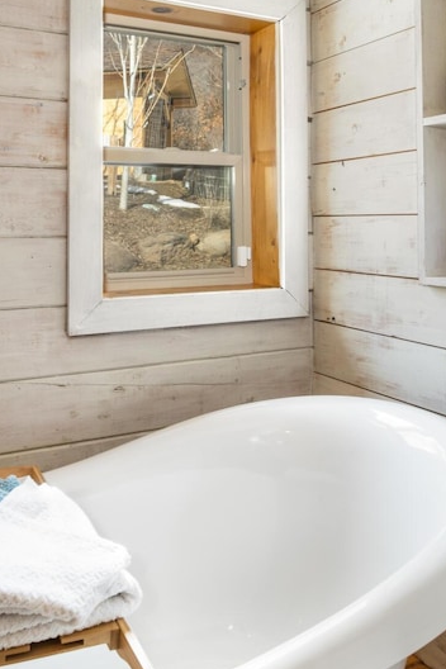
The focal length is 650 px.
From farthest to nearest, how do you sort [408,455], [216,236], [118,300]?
[216,236], [118,300], [408,455]

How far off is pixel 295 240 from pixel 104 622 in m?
1.30

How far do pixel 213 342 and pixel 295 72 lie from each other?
847 millimetres

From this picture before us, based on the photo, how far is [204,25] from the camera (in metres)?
1.90

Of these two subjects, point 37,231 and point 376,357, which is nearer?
point 37,231

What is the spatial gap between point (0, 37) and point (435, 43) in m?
1.05

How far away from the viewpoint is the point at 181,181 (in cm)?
195

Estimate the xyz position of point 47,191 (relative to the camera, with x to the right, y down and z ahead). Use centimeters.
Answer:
(-44, -35, 156)

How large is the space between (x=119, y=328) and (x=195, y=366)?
0.27 m

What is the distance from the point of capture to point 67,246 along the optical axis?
1.59 metres

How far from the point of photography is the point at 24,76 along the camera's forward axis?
1.50 metres

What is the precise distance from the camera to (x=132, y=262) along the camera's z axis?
191 cm

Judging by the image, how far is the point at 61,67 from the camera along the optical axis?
5.05ft

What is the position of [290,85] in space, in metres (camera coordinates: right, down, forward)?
(0.20, -0.75, 1.90)

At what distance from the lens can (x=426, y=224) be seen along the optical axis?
160 cm

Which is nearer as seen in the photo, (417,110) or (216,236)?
(417,110)

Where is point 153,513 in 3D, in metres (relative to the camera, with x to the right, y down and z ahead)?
(-0.15, 0.38, 1.46)

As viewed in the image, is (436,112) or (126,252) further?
(126,252)

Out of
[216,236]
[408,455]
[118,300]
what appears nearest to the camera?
[408,455]

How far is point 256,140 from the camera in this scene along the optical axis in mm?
2016

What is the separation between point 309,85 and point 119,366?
103 centimetres

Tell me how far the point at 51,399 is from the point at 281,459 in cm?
58

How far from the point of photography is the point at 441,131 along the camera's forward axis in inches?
62.0
